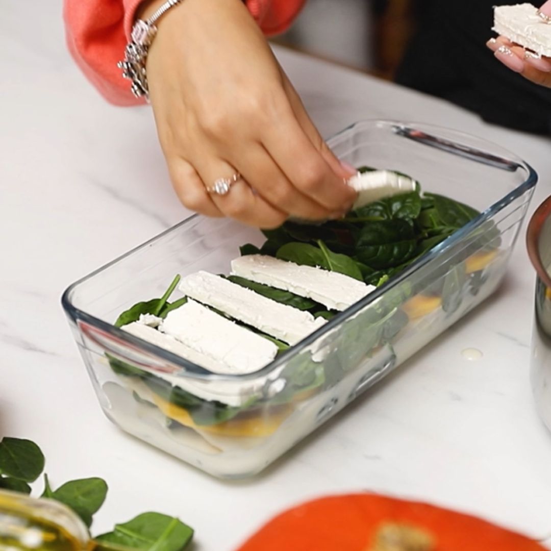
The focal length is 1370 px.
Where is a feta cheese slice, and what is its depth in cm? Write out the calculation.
Pixel: (302, 281)
Endpoints: (232, 263), (365, 296)
Size in the image = sqrt((365 - 232)^2 + (296 - 263)^2) = 137 px
True size: about 7.4 cm
Depth = focal length * true size / size in the image = 1370 * 7.4 / 137 = 74.0 cm
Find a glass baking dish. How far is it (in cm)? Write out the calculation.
Pixel: (323, 356)
Endpoints: (105, 412), (535, 184)
Size in the image = sqrt((535 - 105)^2 + (412 - 184)^2) = 487 px
True size: about 25.4 cm
Depth = focal length * true size / size in the image = 1370 * 25.4 / 487 = 71.5 cm
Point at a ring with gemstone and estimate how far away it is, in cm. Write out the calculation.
Pixel: (223, 184)
Endpoints: (208, 192), (240, 175)
Size in the image = sqrt((240 - 208)^2 + (192 - 175)^2) = 36 px
True size: about 1.9 cm
Depth = focal length * true size / size in the image = 1370 * 1.9 / 36 = 72.3 cm
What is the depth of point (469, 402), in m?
0.74
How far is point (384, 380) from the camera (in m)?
0.75
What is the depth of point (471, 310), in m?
0.80
